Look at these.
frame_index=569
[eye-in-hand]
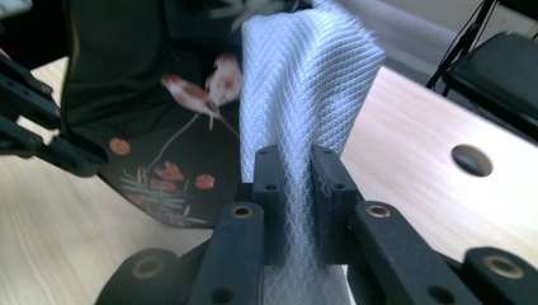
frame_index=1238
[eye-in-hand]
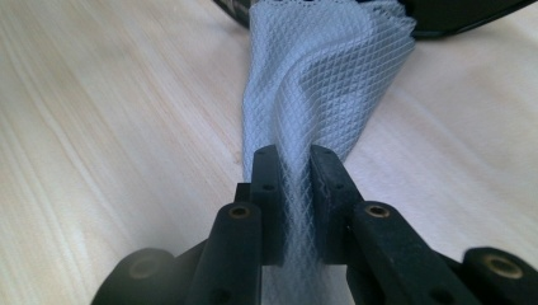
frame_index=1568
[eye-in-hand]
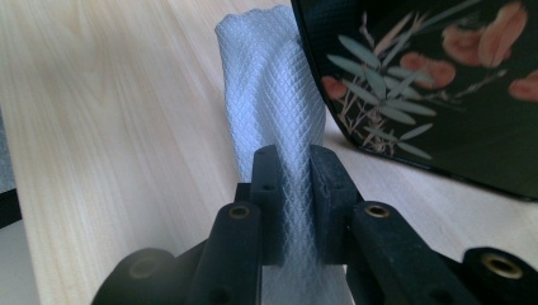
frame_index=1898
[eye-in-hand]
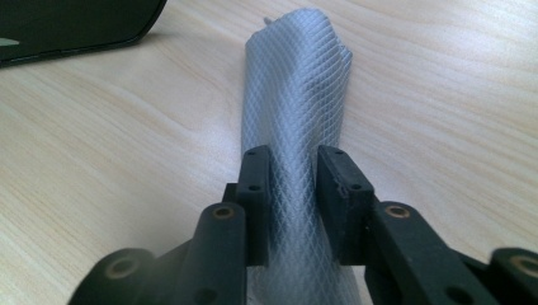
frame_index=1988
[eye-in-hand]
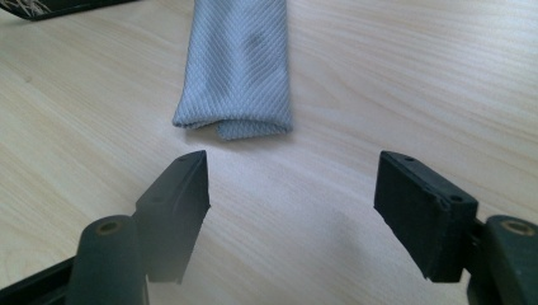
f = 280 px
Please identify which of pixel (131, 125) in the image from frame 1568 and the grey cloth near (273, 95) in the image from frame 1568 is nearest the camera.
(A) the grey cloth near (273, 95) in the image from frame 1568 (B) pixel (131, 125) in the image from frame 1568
(A)

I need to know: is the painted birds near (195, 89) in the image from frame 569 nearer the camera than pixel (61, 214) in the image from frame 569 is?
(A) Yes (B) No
(A)

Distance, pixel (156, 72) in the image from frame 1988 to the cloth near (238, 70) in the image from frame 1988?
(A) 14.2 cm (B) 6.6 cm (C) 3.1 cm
(B)

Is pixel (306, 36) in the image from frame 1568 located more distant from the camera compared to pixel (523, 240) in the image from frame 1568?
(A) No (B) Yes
(A)

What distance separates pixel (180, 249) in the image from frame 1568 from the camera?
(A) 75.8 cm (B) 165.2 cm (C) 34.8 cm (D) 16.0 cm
(D)

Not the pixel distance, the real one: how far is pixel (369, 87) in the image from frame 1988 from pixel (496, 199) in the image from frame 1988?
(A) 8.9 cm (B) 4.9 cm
(A)

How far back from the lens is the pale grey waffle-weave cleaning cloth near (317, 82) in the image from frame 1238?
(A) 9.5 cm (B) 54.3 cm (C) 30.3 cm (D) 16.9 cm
(A)

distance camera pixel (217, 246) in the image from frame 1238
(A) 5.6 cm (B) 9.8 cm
(A)

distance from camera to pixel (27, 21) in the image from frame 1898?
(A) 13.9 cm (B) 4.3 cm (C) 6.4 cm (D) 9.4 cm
(A)

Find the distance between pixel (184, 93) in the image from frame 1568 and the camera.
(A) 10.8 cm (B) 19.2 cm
(B)

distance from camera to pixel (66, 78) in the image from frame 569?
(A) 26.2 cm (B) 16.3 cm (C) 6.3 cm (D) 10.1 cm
(B)

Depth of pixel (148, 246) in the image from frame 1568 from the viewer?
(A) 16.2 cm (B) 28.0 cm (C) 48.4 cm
(A)

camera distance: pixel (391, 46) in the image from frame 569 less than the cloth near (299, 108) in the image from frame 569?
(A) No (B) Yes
(A)

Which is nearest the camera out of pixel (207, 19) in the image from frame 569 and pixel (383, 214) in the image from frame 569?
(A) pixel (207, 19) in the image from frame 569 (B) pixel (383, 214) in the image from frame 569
(B)

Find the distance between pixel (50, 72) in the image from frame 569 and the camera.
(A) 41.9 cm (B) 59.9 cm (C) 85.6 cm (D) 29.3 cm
(A)

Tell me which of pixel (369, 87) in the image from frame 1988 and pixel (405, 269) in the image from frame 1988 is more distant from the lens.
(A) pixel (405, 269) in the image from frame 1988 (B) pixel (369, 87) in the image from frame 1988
(B)

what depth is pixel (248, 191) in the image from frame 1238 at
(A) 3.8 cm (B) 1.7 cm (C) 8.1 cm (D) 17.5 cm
(C)

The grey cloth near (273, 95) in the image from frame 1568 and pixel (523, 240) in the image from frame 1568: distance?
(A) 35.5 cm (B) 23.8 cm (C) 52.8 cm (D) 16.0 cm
(D)

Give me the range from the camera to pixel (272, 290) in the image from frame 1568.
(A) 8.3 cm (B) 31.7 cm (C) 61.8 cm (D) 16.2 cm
(A)

